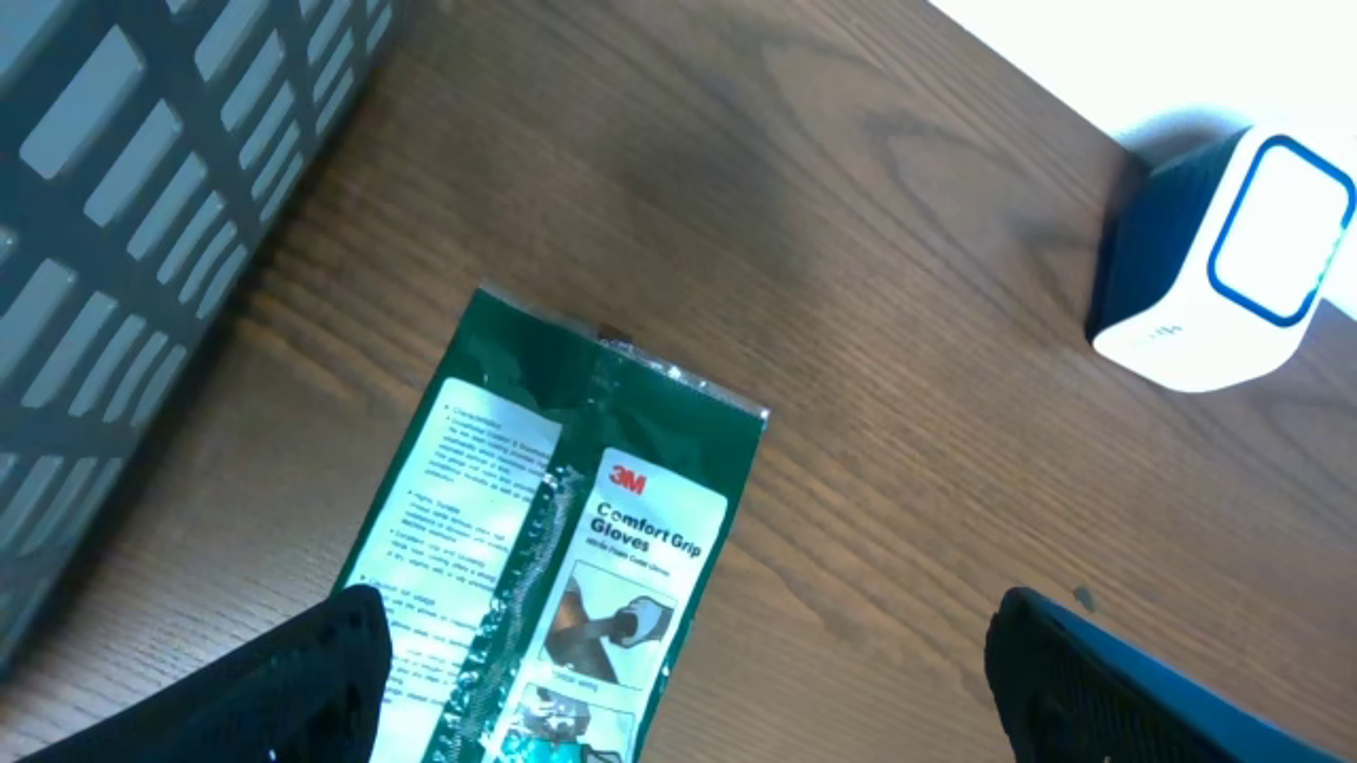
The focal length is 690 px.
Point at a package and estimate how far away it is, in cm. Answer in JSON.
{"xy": [543, 533], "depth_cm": 26.6}
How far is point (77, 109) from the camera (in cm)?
10.8
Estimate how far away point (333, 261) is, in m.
0.272
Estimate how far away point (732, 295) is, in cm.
32.7
